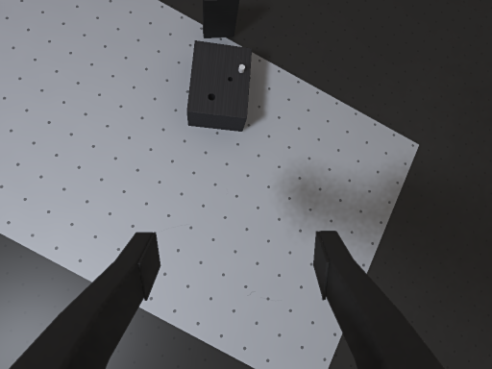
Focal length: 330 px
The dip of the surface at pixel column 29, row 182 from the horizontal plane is 0°.
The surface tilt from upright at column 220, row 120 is 0°.
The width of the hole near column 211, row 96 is 0.8 cm.
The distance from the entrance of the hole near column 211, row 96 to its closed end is 1.1 cm.
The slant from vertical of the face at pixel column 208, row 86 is 90°.
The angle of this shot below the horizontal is 76°.
